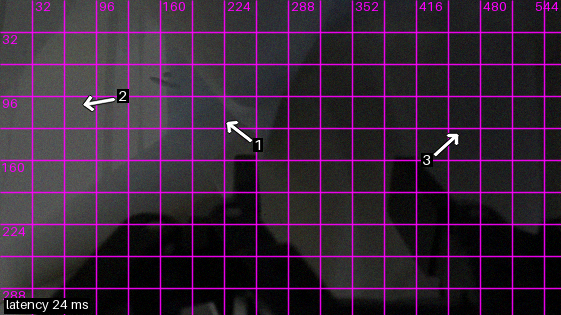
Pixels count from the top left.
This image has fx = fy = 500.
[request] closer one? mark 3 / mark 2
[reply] Mark 3.
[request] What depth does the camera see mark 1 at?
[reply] I'd say 28.2 cm.
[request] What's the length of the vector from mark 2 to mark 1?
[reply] Approximately 7.8 cm.
